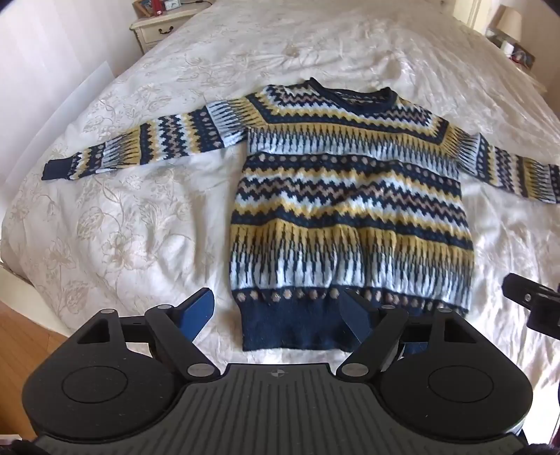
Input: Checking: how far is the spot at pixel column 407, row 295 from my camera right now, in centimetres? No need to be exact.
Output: roughly 31 cm
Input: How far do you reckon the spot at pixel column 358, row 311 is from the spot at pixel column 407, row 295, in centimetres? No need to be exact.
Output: roughly 24 cm
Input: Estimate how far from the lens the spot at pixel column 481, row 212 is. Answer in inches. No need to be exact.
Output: roughly 14 in
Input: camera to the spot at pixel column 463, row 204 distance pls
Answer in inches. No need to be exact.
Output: roughly 15 in
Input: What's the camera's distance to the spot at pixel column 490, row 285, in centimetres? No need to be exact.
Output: roughly 30 cm
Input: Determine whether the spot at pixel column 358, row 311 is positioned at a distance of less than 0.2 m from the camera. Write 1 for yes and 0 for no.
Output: 1
